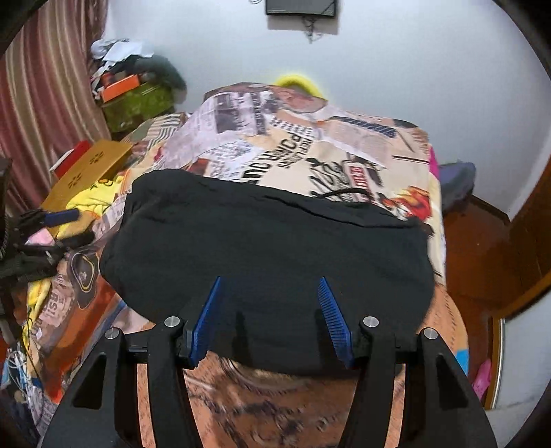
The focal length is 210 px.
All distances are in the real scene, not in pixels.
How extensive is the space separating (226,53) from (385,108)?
108.0 centimetres

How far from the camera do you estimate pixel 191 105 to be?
4.698 ft

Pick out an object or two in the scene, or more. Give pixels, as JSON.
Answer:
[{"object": "wall-mounted dark panel", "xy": [300, 8]}]

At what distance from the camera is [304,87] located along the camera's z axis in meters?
1.086

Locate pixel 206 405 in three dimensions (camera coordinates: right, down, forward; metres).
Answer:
(-0.058, 0.164, 0.141)

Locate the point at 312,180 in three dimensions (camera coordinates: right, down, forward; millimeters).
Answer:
(74, -82, 350)

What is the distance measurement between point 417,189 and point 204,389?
1.902 feet

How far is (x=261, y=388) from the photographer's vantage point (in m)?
0.151

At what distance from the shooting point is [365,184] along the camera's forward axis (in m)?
0.436

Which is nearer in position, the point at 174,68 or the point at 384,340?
the point at 384,340

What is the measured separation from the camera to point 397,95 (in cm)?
91.2

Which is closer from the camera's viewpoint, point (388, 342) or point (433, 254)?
point (388, 342)

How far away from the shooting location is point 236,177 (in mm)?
364

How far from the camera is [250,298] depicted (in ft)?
0.529

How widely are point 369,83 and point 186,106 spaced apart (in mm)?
1374

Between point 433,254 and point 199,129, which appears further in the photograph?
point 199,129

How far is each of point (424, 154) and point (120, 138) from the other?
1919mm

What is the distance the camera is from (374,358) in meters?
0.055
